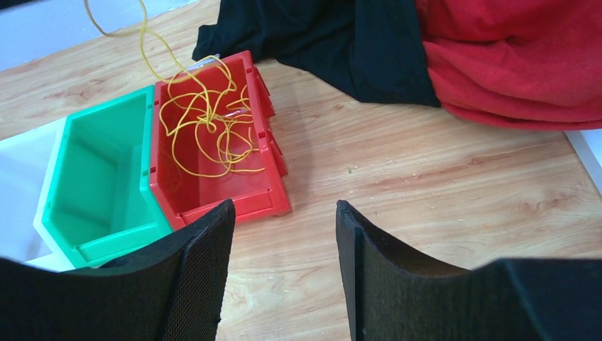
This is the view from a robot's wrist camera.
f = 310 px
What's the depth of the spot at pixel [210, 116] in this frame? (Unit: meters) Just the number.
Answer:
0.366
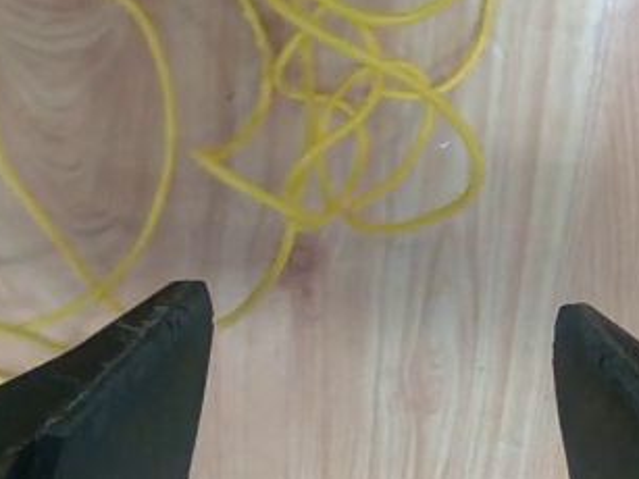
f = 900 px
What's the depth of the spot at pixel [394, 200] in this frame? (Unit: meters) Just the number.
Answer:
0.201
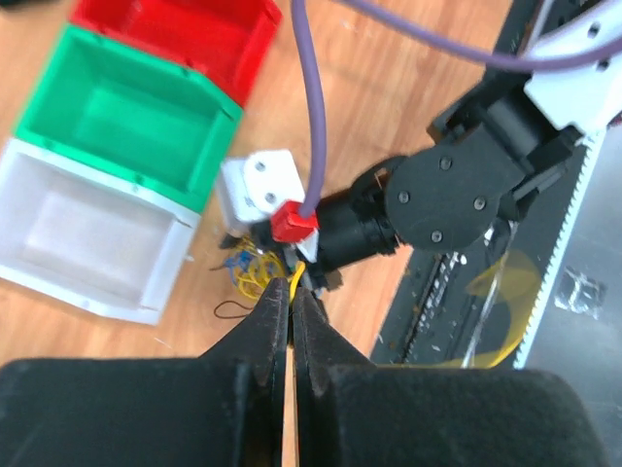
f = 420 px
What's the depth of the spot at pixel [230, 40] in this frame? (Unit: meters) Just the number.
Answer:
0.485
